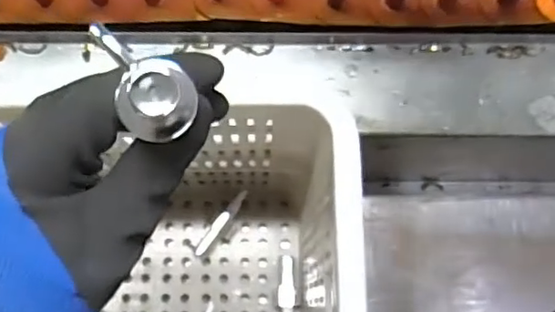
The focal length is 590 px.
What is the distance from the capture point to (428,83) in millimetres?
544

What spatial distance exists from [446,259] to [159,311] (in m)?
0.340

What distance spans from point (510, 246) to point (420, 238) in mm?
108

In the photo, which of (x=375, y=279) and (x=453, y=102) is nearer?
(x=453, y=102)

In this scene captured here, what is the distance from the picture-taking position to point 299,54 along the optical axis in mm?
556

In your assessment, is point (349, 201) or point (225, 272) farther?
point (225, 272)

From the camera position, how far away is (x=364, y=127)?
0.541 metres

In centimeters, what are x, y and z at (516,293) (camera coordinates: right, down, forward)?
(28.0, 16.1, 70.1)

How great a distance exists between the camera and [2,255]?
25.0 cm

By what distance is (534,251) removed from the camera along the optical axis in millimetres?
711

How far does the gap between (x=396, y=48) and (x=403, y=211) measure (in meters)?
0.230

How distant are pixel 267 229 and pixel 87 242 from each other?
1.470ft

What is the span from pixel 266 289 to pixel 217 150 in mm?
223

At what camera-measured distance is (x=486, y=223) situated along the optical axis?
71.2 cm

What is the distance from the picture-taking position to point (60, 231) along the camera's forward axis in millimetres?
245

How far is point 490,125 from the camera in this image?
0.550m

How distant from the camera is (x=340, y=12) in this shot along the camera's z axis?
54.2cm

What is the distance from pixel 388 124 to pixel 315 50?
0.322 feet

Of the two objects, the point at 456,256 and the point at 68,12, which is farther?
the point at 456,256

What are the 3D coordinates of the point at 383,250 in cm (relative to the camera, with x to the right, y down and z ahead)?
(12.5, 11.2, 70.5)

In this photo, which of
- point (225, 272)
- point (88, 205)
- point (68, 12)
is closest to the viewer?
point (88, 205)

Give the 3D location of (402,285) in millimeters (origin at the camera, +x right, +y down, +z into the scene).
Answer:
(147, 152, 703)

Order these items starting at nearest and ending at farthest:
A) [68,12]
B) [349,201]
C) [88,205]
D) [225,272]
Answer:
[88,205]
[349,201]
[68,12]
[225,272]
